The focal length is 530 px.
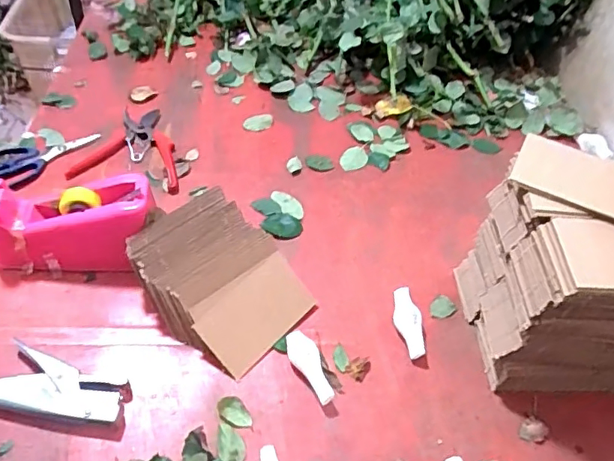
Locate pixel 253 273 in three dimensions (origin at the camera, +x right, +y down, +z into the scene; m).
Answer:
(-0.066, 0.052, 0.636)

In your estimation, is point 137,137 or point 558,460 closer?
point 558,460

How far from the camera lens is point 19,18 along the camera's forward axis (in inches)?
79.95

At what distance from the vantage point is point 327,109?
0.91 metres

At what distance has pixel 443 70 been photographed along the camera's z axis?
0.99 metres

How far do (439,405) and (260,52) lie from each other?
70.5 cm

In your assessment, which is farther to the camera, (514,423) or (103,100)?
(103,100)

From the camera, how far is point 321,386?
1.862 ft

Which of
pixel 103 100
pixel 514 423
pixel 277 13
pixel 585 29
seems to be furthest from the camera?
pixel 103 100

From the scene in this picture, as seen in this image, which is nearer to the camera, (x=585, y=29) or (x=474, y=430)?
(x=474, y=430)

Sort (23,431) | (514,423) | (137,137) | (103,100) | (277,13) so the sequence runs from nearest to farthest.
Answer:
(23,431) → (514,423) → (137,137) → (277,13) → (103,100)

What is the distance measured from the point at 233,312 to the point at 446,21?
649mm

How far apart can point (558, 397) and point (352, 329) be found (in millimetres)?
245

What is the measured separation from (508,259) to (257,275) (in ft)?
0.93

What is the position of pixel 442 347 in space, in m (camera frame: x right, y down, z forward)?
(0.163, 0.141, 0.643)

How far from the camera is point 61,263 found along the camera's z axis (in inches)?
24.97

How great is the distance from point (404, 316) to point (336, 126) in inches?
15.37

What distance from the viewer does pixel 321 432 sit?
564 mm

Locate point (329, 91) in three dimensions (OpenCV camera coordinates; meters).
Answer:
(0.039, -0.245, 0.936)

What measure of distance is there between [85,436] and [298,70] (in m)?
0.69

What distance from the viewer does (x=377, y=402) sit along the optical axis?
588mm

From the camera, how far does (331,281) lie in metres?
0.70

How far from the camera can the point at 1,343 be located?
1.921 ft
